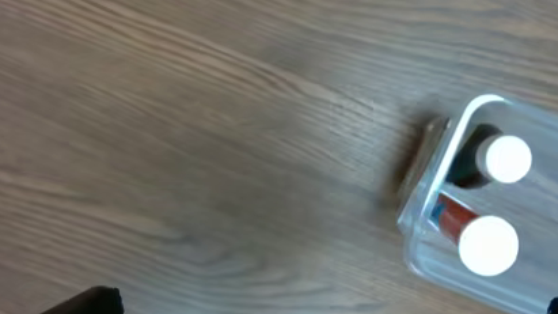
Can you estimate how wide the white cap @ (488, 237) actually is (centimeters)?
3 centimeters

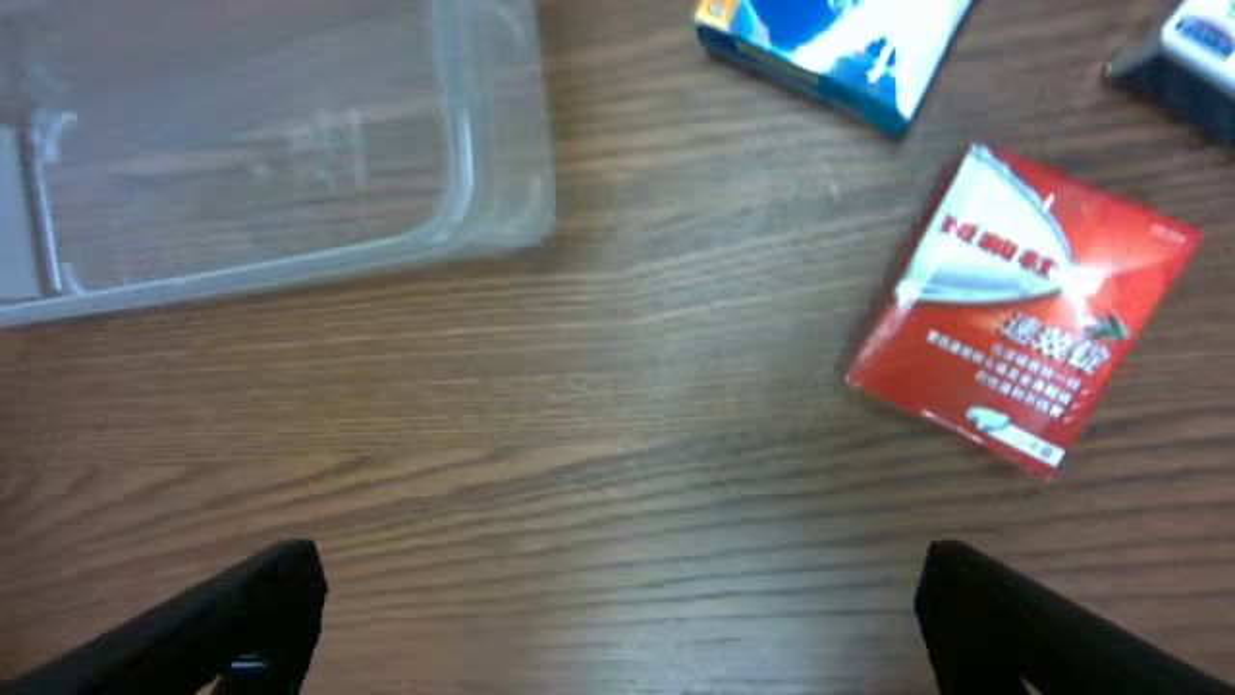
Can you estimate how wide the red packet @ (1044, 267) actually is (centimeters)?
7 centimeters

